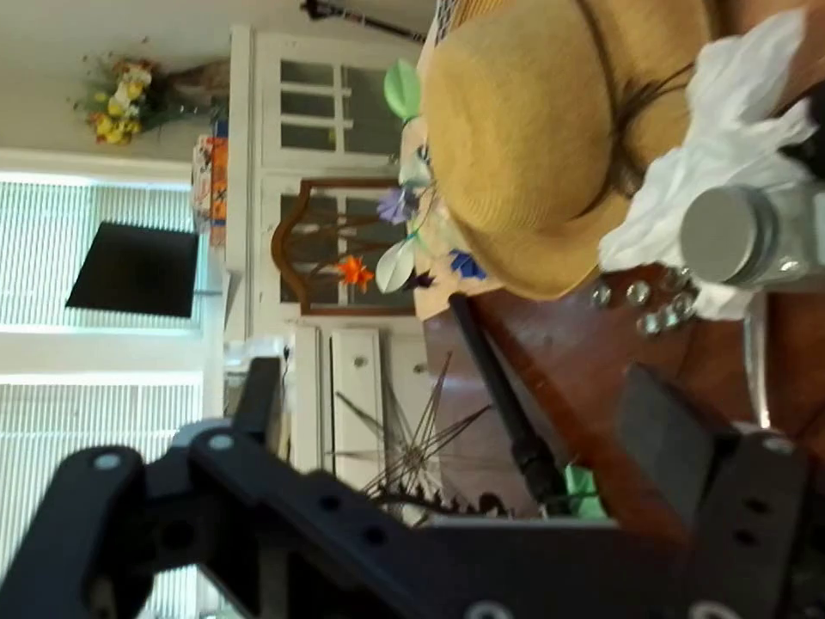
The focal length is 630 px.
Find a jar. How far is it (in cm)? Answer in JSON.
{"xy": [780, 237], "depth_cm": 25.2}
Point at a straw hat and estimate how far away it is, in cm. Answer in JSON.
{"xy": [516, 91], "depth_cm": 42.6}
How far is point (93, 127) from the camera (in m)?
2.397
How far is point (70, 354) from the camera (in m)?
2.127
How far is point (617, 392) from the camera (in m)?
0.507
